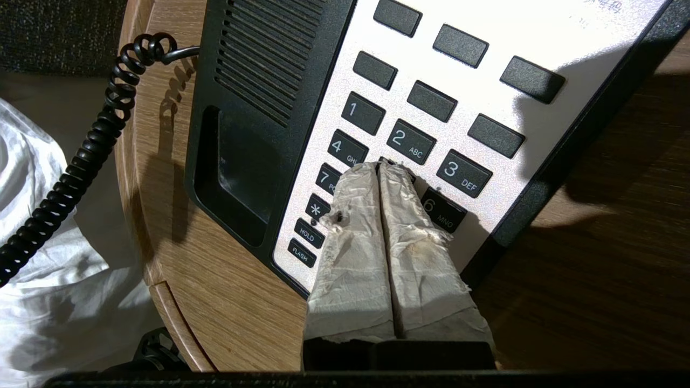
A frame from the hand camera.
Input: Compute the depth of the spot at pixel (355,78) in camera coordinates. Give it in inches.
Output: Around 4.7 in.
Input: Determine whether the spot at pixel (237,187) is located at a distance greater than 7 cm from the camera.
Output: Yep.
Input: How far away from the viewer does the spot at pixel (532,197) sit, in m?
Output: Depth: 0.100 m.
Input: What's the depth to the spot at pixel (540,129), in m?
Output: 0.093 m, roughly.
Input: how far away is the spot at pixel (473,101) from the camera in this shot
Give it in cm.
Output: I'd estimate 10.1 cm.
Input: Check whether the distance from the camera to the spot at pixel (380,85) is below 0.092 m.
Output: Nope.
